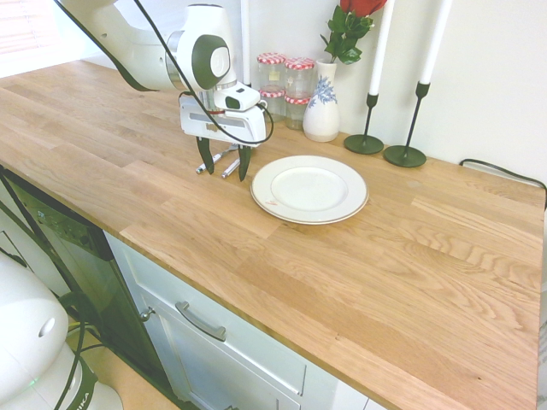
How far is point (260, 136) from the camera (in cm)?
67.7
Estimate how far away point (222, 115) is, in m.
0.681
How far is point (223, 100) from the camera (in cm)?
63.9
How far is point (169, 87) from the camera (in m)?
0.566
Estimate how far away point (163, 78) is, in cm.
54.8
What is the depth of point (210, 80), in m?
0.550
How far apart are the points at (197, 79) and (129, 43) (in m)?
0.120
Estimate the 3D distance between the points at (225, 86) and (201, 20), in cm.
11.9
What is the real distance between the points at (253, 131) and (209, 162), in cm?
16.8
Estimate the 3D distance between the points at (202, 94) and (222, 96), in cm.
4.0
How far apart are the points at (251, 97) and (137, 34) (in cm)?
21.8
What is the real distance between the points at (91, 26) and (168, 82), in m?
0.131
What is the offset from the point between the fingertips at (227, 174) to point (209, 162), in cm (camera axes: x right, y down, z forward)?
-4.1, -2.7, -0.7
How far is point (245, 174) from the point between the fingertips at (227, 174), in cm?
5.1
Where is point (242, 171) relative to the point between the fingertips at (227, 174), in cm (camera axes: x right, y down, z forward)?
3.8, -0.4, -4.2
